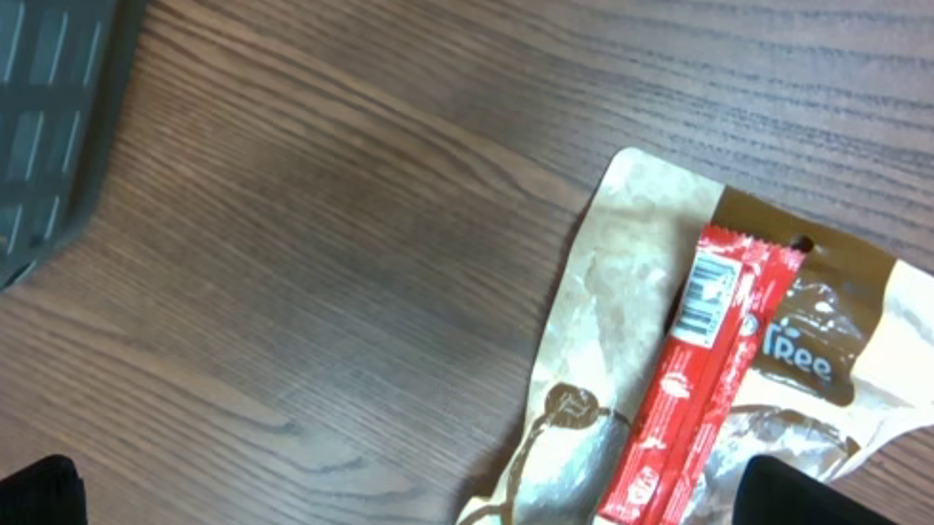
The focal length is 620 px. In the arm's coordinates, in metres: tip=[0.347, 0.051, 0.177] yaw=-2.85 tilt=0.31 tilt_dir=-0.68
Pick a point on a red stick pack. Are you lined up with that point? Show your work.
Red stick pack: pixel (745, 270)
Where the gripper would land: (472, 268)
Error right in the image ≈ 0.097 m
Error up in the image ≈ 0.011 m
Image right, in the arm's axes = (cos(yaw), sin(yaw)) = (cos(-2.85), sin(-2.85)) = (-0.958, -0.287)
Image up, in the arm's axes = (-sin(yaw), cos(yaw)) = (0.287, -0.958)
Move = error right · image right + error up · image up = 0.097 · (-0.958, -0.287) + 0.011 · (0.287, -0.958) = (-0.090, -0.038) m
Target = tip + move = (0.347, 0.051) + (-0.090, -0.038) = (0.257, 0.013) m
Distance to move = √((-0.090)² + (-0.038)²) = 0.098 m
Lined up (within 0.02 m)? 0.098 ≥ 0.02, so no
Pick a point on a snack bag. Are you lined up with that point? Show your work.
Snack bag: pixel (860, 367)
Where the gripper would land: (472, 268)
Error right in the image ≈ 0.147 m
Error up in the image ≈ -0.026 m
Image right, in the arm's axes = (cos(yaw), sin(yaw)) = (cos(-2.85), sin(-2.85)) = (-0.958, -0.287)
Image up, in the arm's axes = (-sin(yaw), cos(yaw)) = (0.287, -0.958)
Move = error right · image right + error up · image up = 0.147 · (-0.958, -0.287) + (-0.026) · (0.287, -0.958) = (-0.148, -0.017) m
Target = tip + move = (0.347, 0.051) + (-0.148, -0.017) = (0.199, 0.034) m
Distance to move = √((-0.148)² + (-0.017)²) = 0.149 m
Lined up (within 0.02 m)? 0.149 ≥ 0.02, so no
